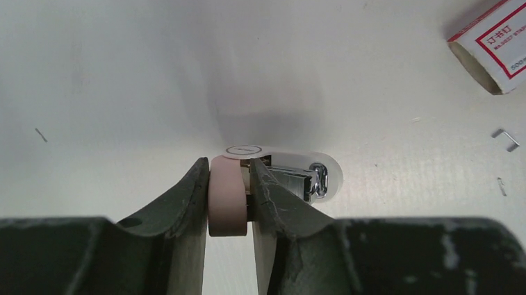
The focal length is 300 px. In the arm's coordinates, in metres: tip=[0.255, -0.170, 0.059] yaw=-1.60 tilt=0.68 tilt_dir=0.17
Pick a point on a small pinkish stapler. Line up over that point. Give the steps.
Small pinkish stapler: at (227, 201)
Going straight down, the gripper lands at: (229, 165)
Error right in the picture ≈ 0.006 m
Error up in the picture ≈ -0.001 m
Picture right, in the arm's axes = (cos(yaw), sin(yaw)) = (cos(-1.60), sin(-1.60)) = (-0.029, -1.000)
Picture up, in the arm's axes = (-sin(yaw), cos(yaw)) = (1.000, -0.029)
Move = error right × picture right + error up × picture up = 0.006 × (-0.029, -1.000) + (-0.001) × (1.000, -0.029) = (-0.001, -0.006) m
Target = tip + move = (0.255, -0.170) + (-0.001, -0.006) = (0.254, -0.176) m
Length of the move = √((-0.001)² + (-0.006)²) = 0.006 m
Lined up before the move (within 0.02 m)? 0.006 < 0.02, so yes
